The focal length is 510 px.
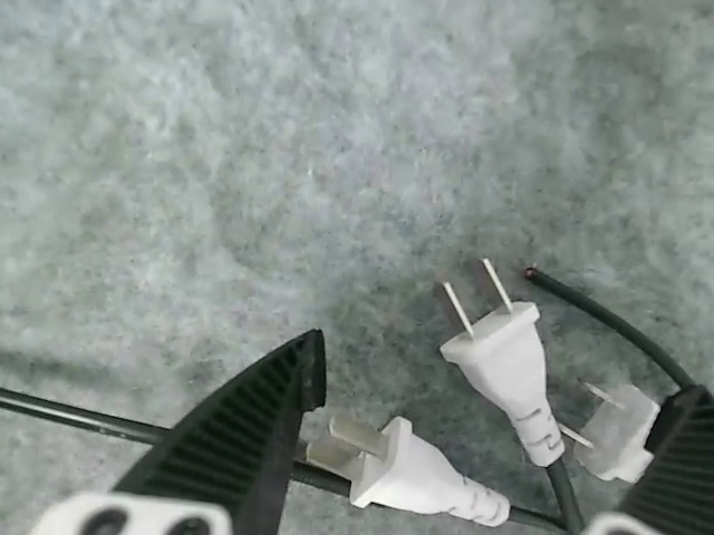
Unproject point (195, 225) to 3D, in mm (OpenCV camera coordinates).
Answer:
(-38, -9, 123)

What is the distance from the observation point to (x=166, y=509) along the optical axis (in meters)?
0.07

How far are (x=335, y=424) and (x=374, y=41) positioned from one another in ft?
0.30

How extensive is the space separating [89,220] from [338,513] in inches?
4.08

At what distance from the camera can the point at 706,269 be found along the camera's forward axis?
13.6 centimetres

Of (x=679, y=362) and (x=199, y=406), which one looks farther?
(x=679, y=362)

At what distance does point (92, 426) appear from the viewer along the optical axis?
0.12 m

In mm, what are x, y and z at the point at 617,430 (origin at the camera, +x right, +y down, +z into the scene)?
(70, 44, 133)

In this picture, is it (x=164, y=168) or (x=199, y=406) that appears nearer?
(x=199, y=406)

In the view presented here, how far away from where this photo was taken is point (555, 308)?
136 mm

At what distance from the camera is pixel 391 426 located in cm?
12.7

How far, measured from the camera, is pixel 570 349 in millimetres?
140

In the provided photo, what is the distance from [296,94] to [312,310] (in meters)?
0.05

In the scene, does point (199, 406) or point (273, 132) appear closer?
point (199, 406)

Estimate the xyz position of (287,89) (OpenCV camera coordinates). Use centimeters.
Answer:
(-1.5, -4.0, 12.0)

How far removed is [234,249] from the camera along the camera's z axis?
0.409 feet

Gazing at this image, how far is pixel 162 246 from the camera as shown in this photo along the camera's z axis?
0.13 m

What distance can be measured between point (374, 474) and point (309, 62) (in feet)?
0.33

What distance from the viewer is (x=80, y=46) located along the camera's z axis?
11.4 cm

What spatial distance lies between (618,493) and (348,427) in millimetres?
82
